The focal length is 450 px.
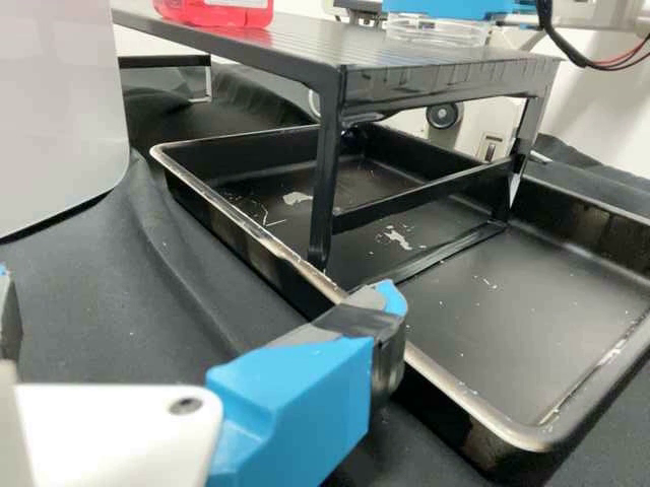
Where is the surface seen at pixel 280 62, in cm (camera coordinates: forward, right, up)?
(24.1, -2.2, 9.7)

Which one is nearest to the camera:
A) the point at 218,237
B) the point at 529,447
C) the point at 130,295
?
the point at 529,447

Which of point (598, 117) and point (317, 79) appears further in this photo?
point (598, 117)

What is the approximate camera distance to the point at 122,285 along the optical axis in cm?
29.8

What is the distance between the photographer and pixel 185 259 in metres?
0.305

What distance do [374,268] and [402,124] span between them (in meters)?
0.300

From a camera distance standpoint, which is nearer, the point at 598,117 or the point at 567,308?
the point at 567,308

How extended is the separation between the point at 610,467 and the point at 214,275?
0.813ft

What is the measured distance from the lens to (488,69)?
0.291 meters

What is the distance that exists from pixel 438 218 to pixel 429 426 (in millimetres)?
247

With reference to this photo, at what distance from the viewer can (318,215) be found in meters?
0.254

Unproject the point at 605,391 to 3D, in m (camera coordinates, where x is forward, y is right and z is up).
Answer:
(0.193, 0.118, -0.061)

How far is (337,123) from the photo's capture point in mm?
223

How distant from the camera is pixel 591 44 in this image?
604 mm

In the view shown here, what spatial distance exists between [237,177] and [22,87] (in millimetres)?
198

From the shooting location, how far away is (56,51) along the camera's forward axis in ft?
1.050

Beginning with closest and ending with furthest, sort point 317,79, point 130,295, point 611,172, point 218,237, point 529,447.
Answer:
point 529,447 < point 317,79 < point 130,295 < point 218,237 < point 611,172

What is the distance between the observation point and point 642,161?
23.35 inches

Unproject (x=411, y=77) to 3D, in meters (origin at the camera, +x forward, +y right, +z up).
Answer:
(0.243, 0.047, 0.089)

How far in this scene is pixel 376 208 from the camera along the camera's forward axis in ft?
0.930

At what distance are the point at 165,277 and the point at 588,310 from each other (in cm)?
29.1

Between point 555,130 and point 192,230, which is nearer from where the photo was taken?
point 192,230

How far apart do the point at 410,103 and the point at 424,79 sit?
15 millimetres
